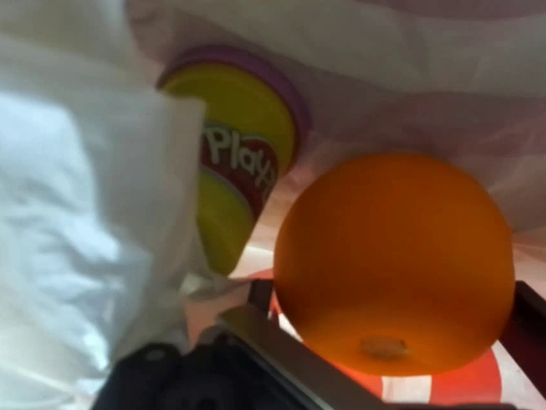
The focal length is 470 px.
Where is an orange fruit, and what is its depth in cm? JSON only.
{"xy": [391, 251], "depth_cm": 12.1}
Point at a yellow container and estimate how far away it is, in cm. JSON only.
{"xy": [248, 147], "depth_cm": 12.3}
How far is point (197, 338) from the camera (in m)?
0.121
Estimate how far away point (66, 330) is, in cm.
10.3
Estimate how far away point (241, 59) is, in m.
0.132
